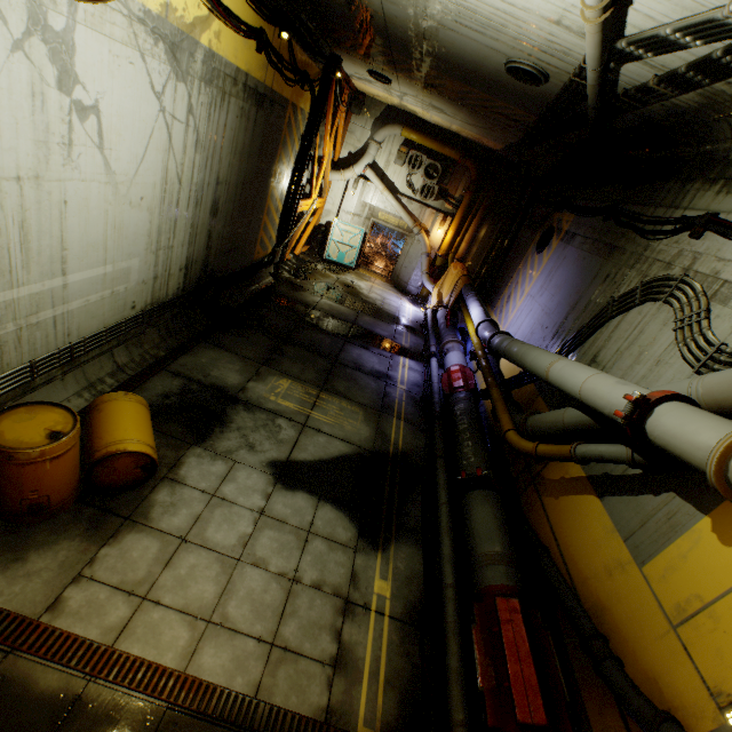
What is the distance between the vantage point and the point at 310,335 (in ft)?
35.4

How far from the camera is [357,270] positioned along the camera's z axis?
62.1ft

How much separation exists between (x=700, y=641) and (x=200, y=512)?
575 cm

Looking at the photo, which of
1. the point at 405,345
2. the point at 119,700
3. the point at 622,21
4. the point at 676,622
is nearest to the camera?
the point at 119,700

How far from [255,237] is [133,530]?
875 cm

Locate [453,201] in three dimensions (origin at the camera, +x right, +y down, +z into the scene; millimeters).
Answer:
(4143, -7771, 17328)

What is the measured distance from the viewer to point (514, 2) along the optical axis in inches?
188

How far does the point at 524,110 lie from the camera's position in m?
8.88

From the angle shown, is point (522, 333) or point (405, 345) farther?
point (405, 345)

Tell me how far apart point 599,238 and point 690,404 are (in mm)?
5985

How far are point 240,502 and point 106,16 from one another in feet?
20.4

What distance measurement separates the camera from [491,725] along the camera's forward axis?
12.4 ft

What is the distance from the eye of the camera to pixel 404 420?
8.85 meters

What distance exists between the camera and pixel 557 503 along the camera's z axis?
20.2 feet

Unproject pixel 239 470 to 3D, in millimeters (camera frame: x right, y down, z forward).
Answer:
(-2033, 1683, 5887)

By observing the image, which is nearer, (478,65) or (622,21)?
(622,21)

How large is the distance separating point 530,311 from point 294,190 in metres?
9.16

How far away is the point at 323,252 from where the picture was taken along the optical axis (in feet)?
62.1

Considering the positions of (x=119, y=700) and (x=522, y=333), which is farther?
(x=522, y=333)

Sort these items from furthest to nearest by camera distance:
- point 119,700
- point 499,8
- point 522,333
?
point 522,333, point 499,8, point 119,700

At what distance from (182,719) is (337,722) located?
1.50m

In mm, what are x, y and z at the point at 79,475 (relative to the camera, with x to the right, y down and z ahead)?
(-3532, 1346, 4512)

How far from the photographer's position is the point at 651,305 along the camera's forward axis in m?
5.86
